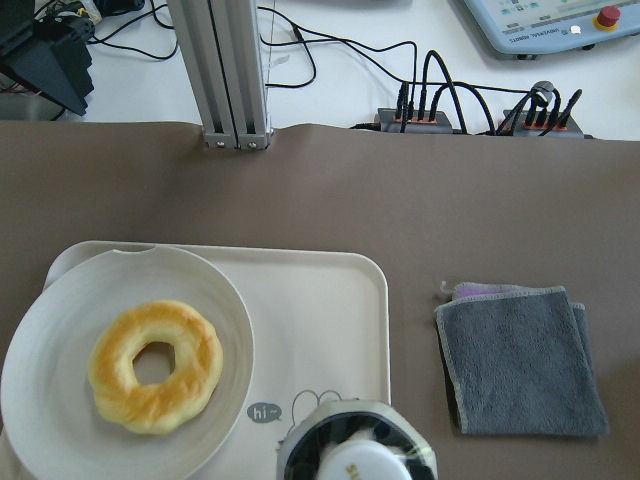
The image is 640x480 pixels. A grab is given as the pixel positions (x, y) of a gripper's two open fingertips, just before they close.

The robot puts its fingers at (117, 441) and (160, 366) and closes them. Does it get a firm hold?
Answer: Yes

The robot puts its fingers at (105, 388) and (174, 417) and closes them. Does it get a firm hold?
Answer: No

